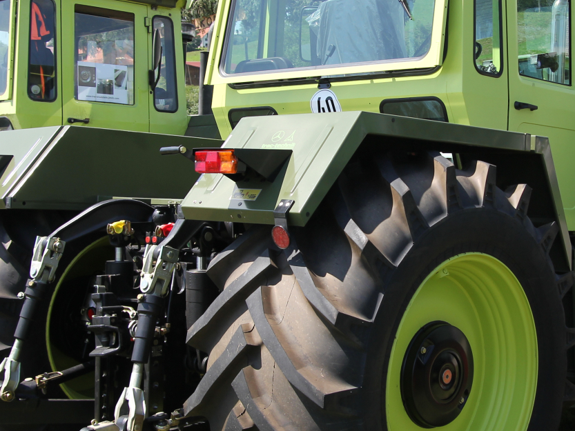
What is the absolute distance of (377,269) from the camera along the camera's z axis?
2554mm

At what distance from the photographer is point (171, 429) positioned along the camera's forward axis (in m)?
2.94

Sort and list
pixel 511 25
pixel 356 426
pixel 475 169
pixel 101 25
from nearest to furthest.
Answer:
pixel 356 426, pixel 475 169, pixel 511 25, pixel 101 25

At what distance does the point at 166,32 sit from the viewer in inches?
276

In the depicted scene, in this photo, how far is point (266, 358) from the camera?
2539mm

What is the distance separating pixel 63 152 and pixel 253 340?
1.70 m

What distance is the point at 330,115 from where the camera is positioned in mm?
2742

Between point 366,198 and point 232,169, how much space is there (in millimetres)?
451

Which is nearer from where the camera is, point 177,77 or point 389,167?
point 389,167

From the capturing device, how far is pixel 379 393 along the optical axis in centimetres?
255

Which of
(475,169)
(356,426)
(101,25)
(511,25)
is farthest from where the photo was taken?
(101,25)

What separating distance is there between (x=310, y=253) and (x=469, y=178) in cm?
71

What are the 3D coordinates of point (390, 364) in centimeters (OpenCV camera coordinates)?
(33, 48, 272)

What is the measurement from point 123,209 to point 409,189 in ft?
4.93

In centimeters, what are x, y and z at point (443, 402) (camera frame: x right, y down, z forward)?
(54, 65, 291)

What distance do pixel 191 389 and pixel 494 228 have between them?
4.30 feet

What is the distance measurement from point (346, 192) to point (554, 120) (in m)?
1.62

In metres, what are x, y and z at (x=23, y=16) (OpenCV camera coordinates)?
(-1.88, -1.43, 6.15)

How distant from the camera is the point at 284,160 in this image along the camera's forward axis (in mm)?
2714

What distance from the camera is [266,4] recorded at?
411 centimetres

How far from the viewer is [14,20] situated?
616 cm

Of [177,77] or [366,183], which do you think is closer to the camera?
[366,183]

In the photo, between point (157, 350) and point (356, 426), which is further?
point (157, 350)
